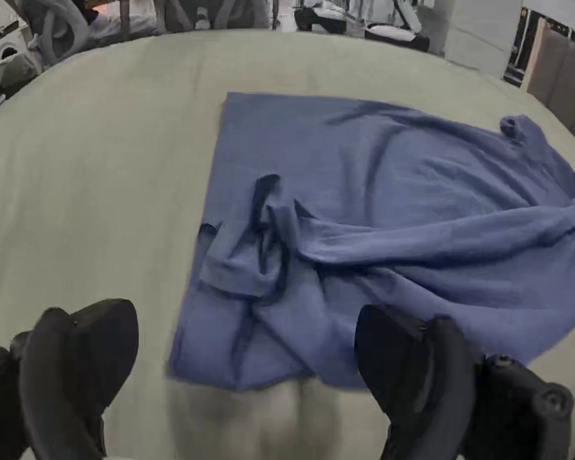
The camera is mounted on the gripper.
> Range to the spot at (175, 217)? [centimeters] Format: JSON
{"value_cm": 16.9}
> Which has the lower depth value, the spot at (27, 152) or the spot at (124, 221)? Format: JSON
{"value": "spot at (124, 221)"}
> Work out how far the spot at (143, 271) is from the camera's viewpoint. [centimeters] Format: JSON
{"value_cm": 14.1}
